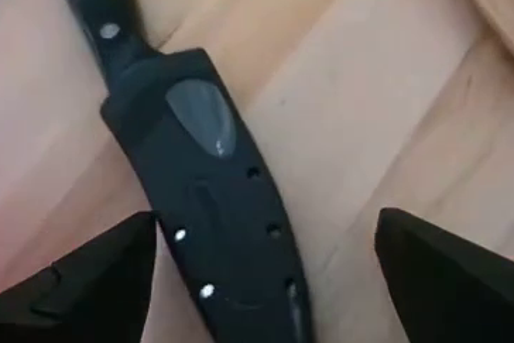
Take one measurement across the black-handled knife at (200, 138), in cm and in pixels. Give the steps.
Real size: about 3.0 cm
Opposite edges: (135, 171), (240, 119)
Apparent size = sqrt((240 - 135)^2 + (171 - 119)^2) = 117 px
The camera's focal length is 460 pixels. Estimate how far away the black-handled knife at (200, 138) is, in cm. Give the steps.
Depth = focal length * real size / apparent size = 460 * 3.0 / 117 = 11.8 cm
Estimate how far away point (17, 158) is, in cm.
14.1
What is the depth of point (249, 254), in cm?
10.3
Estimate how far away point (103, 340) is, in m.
0.072
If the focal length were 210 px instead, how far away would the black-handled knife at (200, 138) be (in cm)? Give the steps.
Depth = focal length * real size / apparent size = 210 * 3.0 / 117 = 5.4 cm
